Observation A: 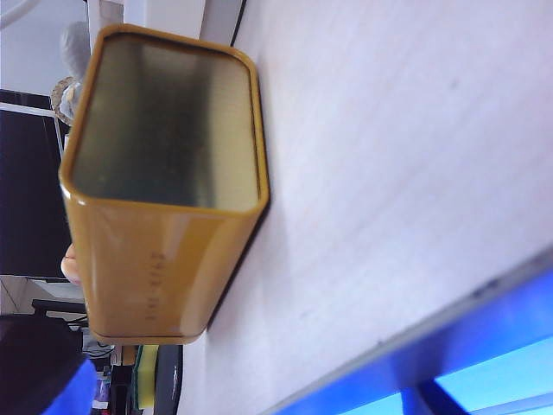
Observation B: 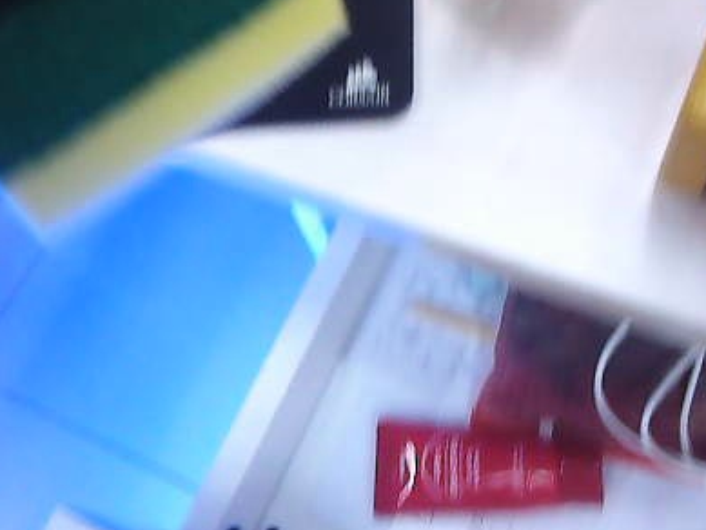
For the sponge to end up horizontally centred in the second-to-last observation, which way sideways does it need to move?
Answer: Right.
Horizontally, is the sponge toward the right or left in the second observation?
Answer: Left.
